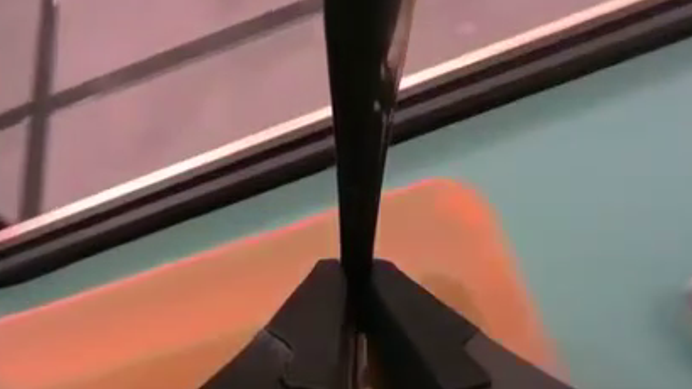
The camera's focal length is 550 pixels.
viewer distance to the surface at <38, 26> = 1.809 meters
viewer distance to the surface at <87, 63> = 1.644 meters
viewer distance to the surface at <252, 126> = 1.374 meters
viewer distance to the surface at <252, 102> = 1.415 meters
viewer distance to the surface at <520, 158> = 0.281 meters
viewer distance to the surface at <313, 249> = 0.236 meters
